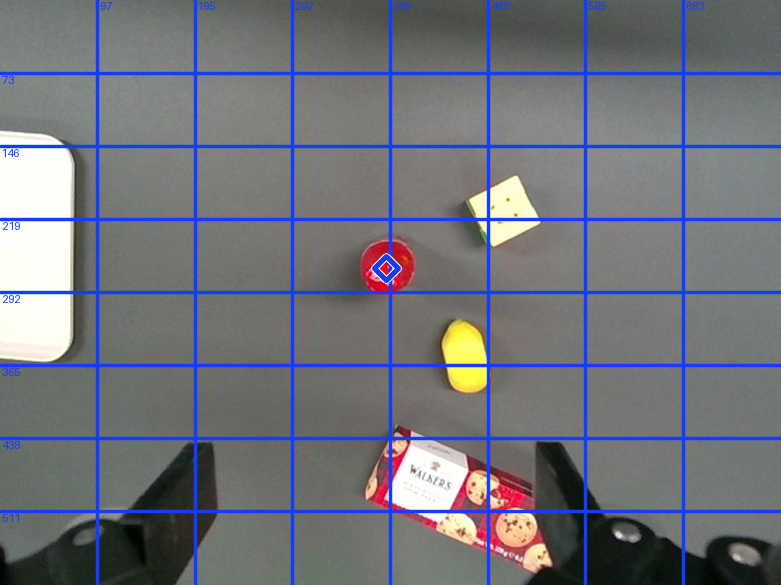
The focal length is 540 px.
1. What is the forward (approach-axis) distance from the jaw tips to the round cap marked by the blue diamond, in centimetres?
32.1 centimetres along the approach axis.
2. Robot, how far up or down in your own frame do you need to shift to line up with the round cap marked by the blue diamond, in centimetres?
Target offset 1.0 centimetres up.
